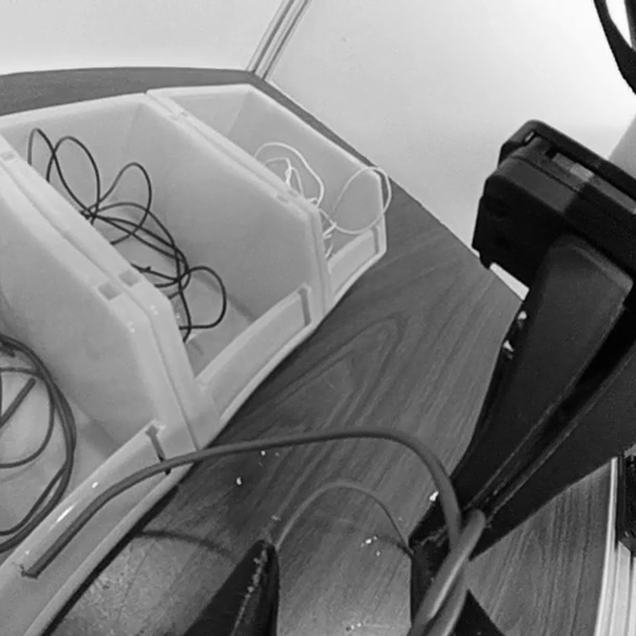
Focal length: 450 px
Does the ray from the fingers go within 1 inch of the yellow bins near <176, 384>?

No

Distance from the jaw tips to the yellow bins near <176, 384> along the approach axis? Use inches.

Around 2.7 inches

